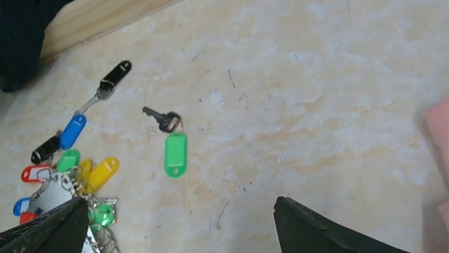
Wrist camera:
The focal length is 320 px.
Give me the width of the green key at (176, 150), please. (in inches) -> 0.9 in
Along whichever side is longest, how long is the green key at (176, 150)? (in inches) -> 1.9 in
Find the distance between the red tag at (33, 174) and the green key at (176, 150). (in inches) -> 7.4 in
